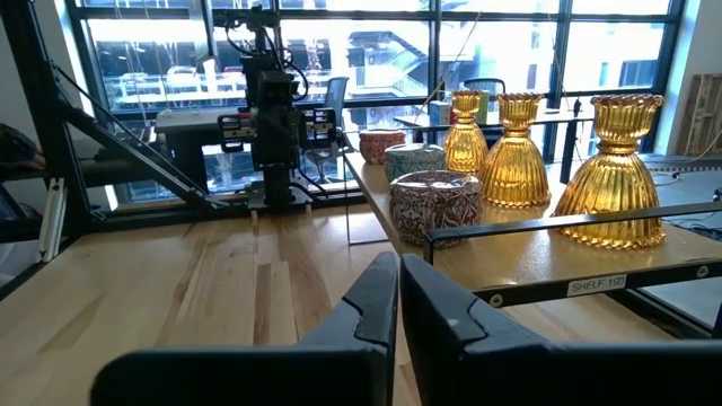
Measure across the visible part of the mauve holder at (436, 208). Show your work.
Actual size ~ 5.9 cm
Edges: (393, 219), (480, 184)
Apparent size = sqrt((480 - 393)**2 + (219 - 184)**2) = 94 px
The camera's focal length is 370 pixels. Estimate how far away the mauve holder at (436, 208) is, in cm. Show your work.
Distance from the camera = focal length * actual size / apparent size = 370 * 5.9 / 94 = 23.2 cm
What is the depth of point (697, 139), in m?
4.547
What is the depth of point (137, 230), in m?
0.681
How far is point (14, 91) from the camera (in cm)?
227.9
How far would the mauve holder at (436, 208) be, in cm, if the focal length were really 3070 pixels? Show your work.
Distance from the camera = focal length * actual size / apparent size = 3070 * 5.9 / 94 = 192.7 cm
